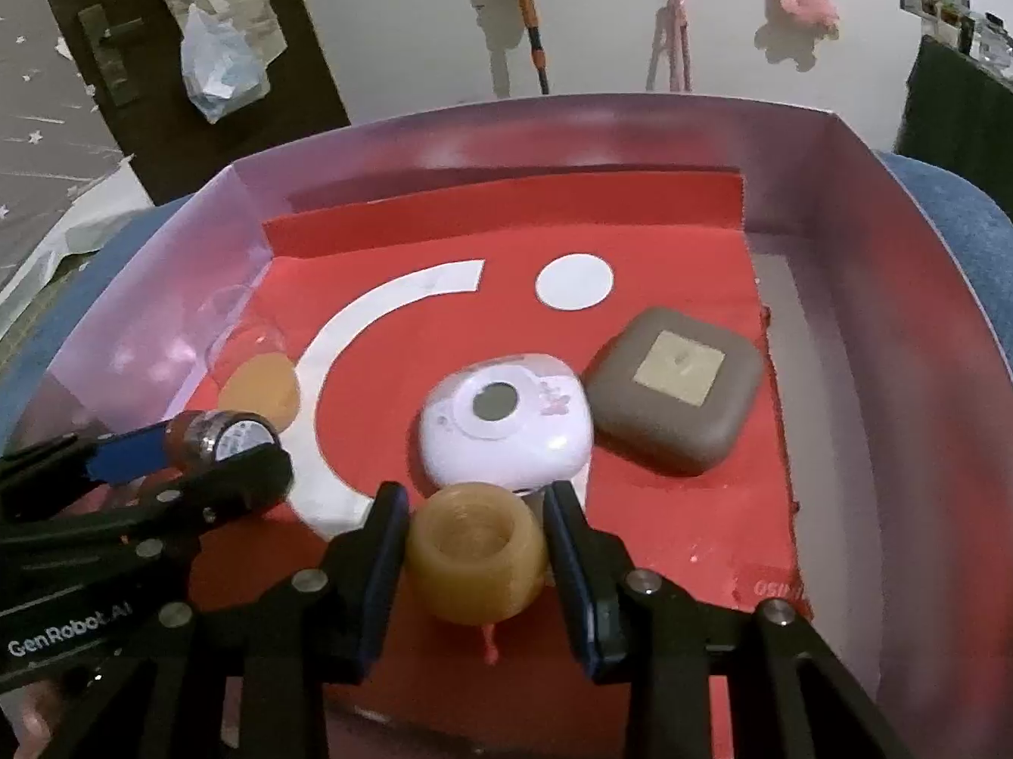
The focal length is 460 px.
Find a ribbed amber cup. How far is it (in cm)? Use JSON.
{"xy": [476, 563], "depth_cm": 9.7}
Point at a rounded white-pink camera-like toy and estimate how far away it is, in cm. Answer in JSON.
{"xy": [507, 431], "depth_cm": 12.6}
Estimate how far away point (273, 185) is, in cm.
23.3
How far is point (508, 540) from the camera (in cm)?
10.6
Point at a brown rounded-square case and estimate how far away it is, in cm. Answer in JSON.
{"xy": [673, 389], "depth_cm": 12.3}
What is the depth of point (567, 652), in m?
0.104
